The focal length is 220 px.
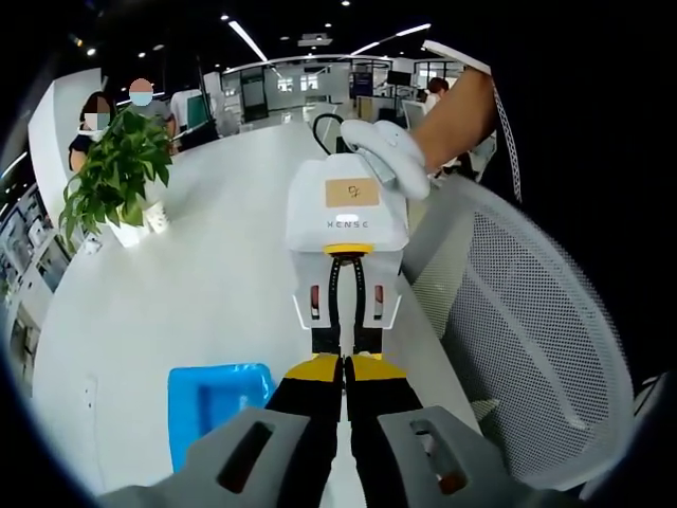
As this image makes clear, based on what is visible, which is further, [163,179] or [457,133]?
[163,179]

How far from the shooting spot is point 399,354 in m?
0.239

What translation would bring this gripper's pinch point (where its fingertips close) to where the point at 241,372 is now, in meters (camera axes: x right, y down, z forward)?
(-0.100, 0.054, 0.061)

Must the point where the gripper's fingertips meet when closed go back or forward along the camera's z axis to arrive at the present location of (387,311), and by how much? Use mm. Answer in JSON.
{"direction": "forward", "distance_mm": 52}

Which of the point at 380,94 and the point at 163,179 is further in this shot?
the point at 380,94

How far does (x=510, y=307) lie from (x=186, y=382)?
387 mm

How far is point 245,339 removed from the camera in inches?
9.99

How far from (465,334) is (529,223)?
0.169m

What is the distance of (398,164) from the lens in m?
0.106

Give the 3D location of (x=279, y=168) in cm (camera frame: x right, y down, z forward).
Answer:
(-20.5, -28.1, 67.1)

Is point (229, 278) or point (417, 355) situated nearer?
point (417, 355)

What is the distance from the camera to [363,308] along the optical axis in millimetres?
168

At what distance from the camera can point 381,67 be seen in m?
3.712

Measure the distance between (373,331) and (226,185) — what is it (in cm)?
64.4

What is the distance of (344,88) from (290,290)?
567.2cm

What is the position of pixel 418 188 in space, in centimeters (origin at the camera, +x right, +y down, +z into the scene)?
(4.1, -3.5, 11.2)

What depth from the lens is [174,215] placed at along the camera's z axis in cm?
50.1

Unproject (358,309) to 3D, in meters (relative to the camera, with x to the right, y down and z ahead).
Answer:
(0.012, 0.042, 0.169)

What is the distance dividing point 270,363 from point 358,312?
14.2 cm

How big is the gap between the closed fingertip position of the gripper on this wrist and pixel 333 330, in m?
0.053

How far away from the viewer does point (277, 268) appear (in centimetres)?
34.6

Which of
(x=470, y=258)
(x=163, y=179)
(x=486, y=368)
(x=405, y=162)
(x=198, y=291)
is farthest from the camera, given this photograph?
(x=163, y=179)

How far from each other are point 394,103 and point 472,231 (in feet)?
16.187

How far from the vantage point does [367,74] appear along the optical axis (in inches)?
153.85

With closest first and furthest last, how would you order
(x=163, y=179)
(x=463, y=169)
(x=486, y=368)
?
1. (x=486, y=368)
2. (x=163, y=179)
3. (x=463, y=169)

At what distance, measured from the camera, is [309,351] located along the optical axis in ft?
0.803

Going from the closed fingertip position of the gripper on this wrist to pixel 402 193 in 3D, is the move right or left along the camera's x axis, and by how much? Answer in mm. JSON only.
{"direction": "right", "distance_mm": 30}
